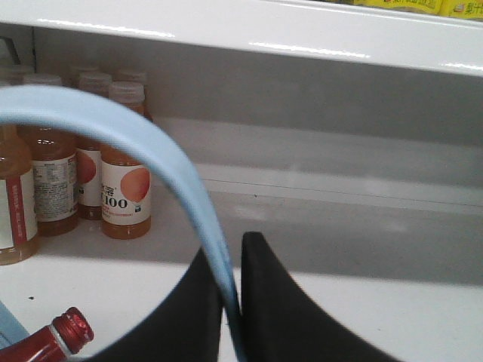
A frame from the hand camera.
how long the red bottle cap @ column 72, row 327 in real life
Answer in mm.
27mm
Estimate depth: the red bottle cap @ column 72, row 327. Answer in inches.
10.5in
